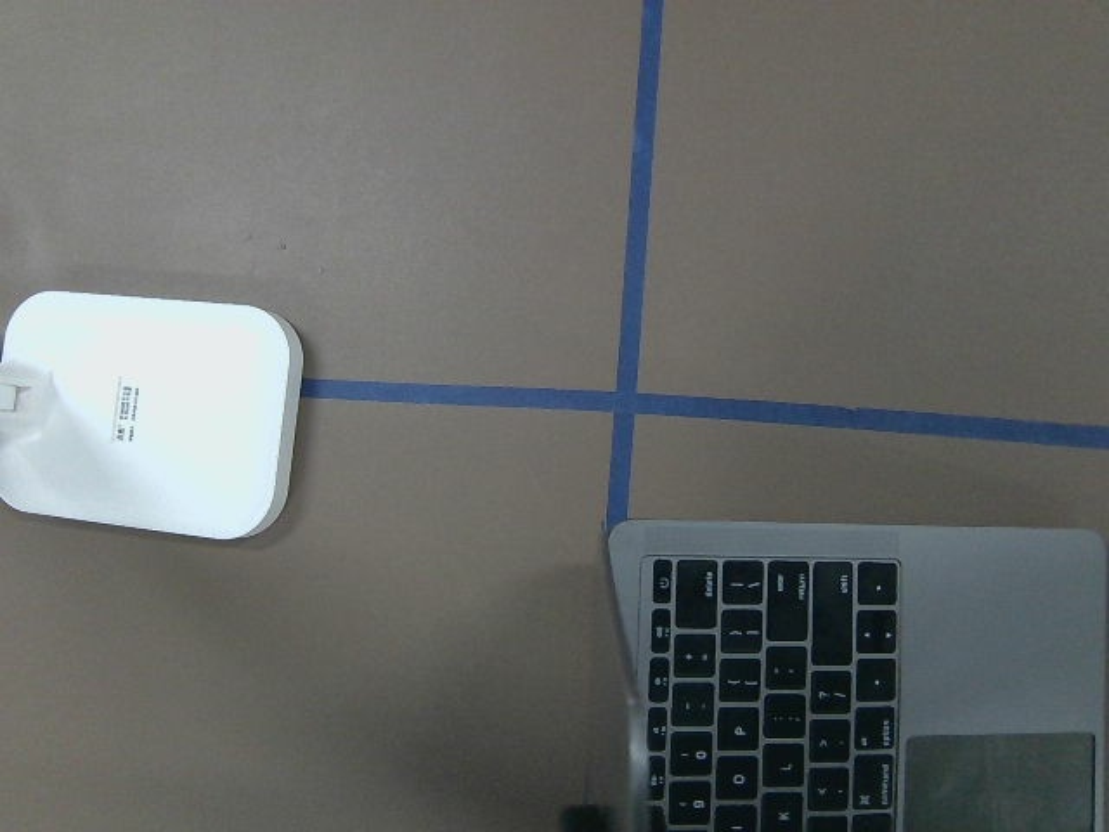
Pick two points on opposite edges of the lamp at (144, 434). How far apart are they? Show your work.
Actual size ≈ 12.0 cm
Opposite edges: (135, 528), (158, 299)
Size in pixels = √((158 - 135)² + (528 - 299)²) = 230 px
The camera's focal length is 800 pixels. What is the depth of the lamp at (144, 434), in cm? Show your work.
Distance from the camera = focal length × actual size / size in pixels = 800 × 12.0 / 230 = 41.7 cm
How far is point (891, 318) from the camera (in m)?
0.368
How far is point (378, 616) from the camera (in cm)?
40.5
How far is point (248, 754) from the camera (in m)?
0.413
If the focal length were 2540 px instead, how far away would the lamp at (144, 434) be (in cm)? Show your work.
Distance from the camera = focal length × actual size / size in pixels = 2540 × 12.0 / 230 = 132.5 cm
